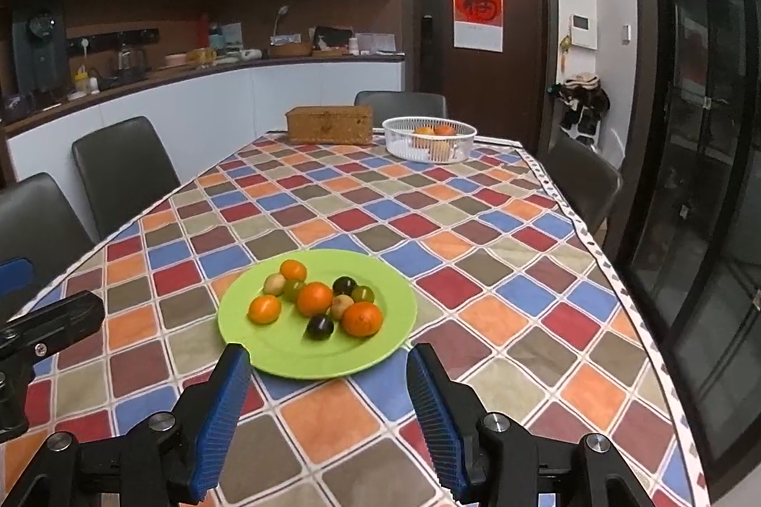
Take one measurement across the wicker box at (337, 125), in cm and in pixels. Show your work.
Physical size ≈ 25.3 cm
Opposite edges: (287, 125), (372, 125)
Size in pixels = 372 − 287 = 85 px
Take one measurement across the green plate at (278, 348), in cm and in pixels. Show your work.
Physical size ≈ 21.8 cm
Opposite edges: (217, 314), (416, 314)
Size in pixels = 416 − 217 = 199 px
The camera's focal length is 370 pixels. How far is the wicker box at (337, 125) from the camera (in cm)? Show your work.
Distance = focal length × physical size ÷ size in pixels = 370 × 25.3 ÷ 85 = 110.1 cm
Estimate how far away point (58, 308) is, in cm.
11.6
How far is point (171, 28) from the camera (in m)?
1.759
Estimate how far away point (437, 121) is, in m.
1.034
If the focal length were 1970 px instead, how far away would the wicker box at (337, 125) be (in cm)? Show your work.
Distance = focal length × physical size ÷ size in pixels = 1970 × 25.3 ÷ 85 = 586.4 cm
